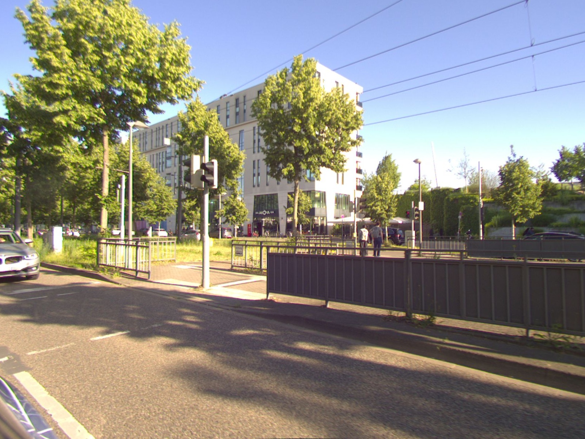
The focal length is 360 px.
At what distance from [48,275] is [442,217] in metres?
47.8

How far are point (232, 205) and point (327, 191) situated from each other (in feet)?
55.5

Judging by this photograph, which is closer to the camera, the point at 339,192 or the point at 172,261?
the point at 172,261

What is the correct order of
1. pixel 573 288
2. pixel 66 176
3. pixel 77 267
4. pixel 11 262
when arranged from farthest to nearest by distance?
pixel 66 176 > pixel 77 267 > pixel 11 262 > pixel 573 288

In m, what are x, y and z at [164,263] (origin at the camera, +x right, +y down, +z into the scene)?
(-4.85, 1.61, 14.06)

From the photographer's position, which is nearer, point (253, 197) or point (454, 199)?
point (454, 199)

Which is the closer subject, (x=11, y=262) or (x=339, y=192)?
(x=11, y=262)

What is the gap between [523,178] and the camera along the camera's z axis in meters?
23.2

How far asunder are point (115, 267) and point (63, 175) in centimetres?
1359

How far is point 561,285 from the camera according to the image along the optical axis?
381cm

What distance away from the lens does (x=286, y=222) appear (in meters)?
57.6

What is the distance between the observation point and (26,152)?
21.3 meters

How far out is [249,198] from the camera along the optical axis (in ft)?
208

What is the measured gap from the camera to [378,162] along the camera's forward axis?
206 feet

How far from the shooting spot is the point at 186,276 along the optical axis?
10.5m

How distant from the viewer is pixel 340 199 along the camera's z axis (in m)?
64.8

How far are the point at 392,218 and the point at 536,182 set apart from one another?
10684 millimetres

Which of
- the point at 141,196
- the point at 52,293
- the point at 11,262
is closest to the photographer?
the point at 52,293

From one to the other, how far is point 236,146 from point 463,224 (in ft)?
91.9

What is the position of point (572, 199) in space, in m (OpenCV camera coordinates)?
(29.79, -2.10, 37.84)

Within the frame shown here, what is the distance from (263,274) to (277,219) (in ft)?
161

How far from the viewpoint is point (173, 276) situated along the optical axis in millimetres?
10534

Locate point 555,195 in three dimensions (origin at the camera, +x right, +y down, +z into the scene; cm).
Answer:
(2898, -257, 3917)
